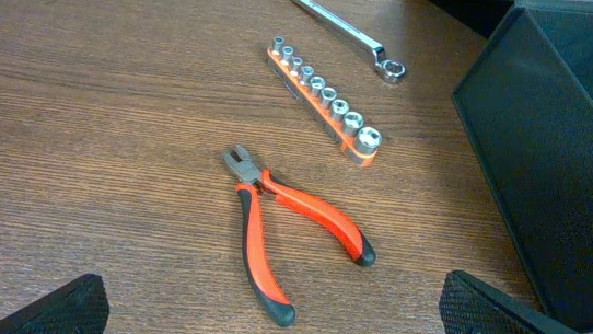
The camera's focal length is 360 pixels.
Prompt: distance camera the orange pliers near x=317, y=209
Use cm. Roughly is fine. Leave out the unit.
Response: 21

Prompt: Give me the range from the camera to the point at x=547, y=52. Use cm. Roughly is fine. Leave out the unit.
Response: 21

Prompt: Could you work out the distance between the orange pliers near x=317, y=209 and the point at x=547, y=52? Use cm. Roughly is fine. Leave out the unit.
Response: 16

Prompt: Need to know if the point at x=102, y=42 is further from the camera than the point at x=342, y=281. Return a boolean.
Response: True

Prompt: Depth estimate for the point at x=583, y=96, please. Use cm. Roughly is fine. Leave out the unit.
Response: 19

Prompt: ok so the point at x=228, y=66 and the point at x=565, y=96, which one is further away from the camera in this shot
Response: point at x=228, y=66

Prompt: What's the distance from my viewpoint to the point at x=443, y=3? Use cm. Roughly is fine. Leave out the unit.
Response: 37

